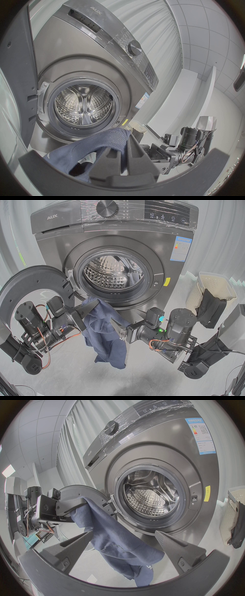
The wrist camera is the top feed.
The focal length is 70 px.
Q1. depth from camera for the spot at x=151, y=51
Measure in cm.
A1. 94.0 cm

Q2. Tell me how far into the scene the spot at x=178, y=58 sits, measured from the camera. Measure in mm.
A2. 1503 mm

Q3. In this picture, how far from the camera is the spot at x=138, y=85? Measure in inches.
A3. 12.7 in

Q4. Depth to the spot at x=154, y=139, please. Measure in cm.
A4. 169.7 cm

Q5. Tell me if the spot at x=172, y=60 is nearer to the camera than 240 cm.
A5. yes

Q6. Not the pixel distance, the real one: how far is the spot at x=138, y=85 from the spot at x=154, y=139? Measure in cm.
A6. 211.6 cm

